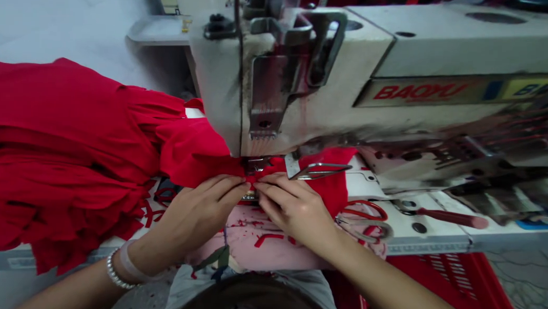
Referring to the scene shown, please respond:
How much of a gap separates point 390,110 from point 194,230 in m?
0.206

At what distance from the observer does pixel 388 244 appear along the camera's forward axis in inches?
13.06

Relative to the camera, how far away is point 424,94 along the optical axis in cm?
11.2

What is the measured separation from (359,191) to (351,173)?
0.041 metres

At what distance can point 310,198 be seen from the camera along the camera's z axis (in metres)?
0.192

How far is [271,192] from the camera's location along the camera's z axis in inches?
7.95

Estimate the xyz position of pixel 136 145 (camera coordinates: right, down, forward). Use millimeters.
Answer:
(-256, -24, 263)

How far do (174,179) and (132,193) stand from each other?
4.39 inches

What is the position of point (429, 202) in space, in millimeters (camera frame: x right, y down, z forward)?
(316, 137, 405)

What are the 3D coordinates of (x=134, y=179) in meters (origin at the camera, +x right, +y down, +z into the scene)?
(-0.268, 0.062, 0.266)

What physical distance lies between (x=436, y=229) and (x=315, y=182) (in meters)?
0.302

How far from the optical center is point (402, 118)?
0.130m

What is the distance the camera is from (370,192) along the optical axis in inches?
10.91

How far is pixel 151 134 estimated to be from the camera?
0.973 ft

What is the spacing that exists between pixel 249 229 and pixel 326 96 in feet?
0.937

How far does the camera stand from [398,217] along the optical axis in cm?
37.3

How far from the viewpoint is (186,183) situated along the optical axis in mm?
185
